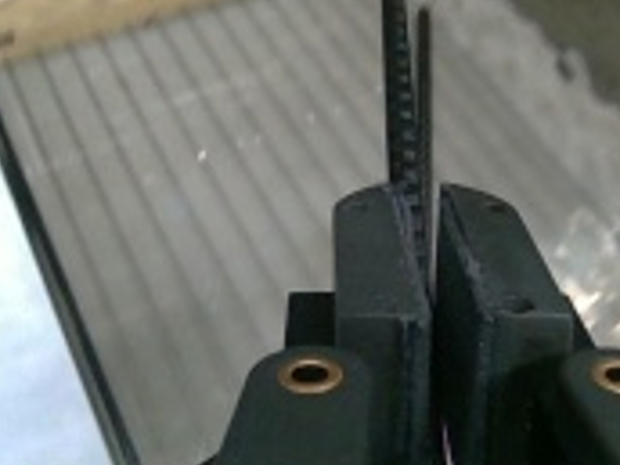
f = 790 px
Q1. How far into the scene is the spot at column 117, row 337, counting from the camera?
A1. 20.7 cm

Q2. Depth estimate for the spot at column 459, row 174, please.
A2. 23.9 cm

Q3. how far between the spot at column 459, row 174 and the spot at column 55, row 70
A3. 13.6 cm

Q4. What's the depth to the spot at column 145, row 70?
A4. 26.2 cm

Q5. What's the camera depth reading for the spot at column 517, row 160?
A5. 24.2 cm

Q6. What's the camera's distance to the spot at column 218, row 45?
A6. 26.9 cm

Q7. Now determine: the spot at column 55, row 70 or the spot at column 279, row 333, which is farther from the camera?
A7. The spot at column 55, row 70

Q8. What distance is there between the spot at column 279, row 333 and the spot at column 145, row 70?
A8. 10.7 cm

